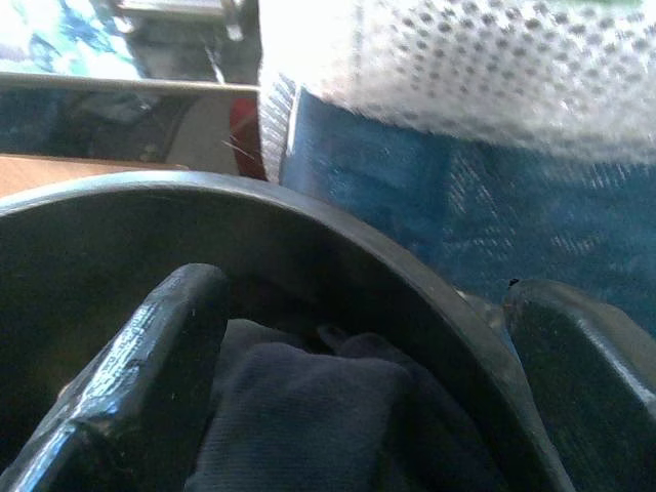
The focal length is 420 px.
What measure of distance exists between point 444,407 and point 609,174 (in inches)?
5.99

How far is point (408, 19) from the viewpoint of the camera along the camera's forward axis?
162 mm

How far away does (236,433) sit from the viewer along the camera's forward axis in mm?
111

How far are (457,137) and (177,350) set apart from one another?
173mm

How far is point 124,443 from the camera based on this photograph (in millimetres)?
56

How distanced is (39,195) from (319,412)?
132 millimetres

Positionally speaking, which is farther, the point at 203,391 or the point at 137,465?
the point at 203,391

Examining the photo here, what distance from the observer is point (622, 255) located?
247 mm

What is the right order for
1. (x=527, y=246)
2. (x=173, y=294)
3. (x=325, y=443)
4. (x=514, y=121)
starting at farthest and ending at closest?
(x=527, y=246) → (x=514, y=121) → (x=325, y=443) → (x=173, y=294)

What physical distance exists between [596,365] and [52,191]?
17.8cm

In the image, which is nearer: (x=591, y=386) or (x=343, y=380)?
(x=591, y=386)

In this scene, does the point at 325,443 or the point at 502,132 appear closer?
the point at 325,443

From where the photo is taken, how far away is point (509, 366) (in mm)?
111

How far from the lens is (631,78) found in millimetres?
159

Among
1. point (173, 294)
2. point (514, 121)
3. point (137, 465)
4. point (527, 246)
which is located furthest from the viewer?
point (527, 246)

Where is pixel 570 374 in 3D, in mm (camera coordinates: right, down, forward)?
(43, 24, 76)

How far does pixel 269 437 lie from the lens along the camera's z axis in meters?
0.112

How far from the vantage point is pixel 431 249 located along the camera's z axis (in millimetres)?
286

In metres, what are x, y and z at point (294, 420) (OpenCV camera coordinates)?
(-0.010, 0.049, 0.115)

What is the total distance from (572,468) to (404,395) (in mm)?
53

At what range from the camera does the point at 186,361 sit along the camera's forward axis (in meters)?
0.073

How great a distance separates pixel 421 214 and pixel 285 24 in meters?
0.135

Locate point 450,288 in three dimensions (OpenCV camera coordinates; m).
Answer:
(0.038, 0.014, 0.132)
